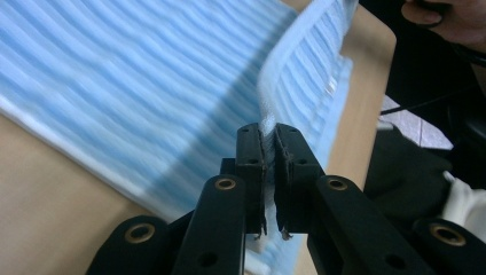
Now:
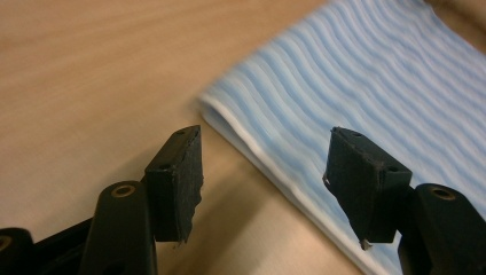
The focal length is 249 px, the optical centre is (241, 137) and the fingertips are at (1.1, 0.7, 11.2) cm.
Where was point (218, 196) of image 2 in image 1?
out of view
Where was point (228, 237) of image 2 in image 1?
out of view
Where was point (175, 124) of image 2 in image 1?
out of view
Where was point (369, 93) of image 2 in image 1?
[155, 36]
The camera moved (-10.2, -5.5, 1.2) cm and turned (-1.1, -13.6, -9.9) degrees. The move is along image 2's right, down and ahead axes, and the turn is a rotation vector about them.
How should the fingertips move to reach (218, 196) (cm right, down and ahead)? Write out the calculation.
Match in image 1: out of view, so can't triangulate
Estimated depth ≈ 12.7 cm
Right of the camera = (x - centre x) × depth / focal length = (218 - 241) × 12.7 / 249 = -1.2 cm
Down from the camera = (y - centre y) × depth / focal length = (196 - 137) × 12.7 / 249 = 3.0 cm
From the fingertips = (right, down, depth) - fingertips = (-1.2, 3.0, 12.7) - (1.1, 0.7, 11.2) = (-2.3, 2.3, 1.5) cm
Is that point where the fingertips would close? no
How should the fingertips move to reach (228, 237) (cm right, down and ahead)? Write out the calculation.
Match in image 1: out of view, so can't triangulate
Estimated depth ≈ 12.0 cm
Right of the camera = (x - centre x) × depth / focal length = (228 - 241) × 12.0 / 249 = -0.6 cm
Down from the camera = (y - centre y) × depth / focal length = (237 - 137) × 12.0 / 249 = 4.8 cm
From the fingertips = (right, down, depth) - fingertips = (-0.6, 4.8, 12.0) - (1.1, 0.7, 11.2) = (-1.7, 4.1, 0.8) cm
Is that point where the fingertips would close? no
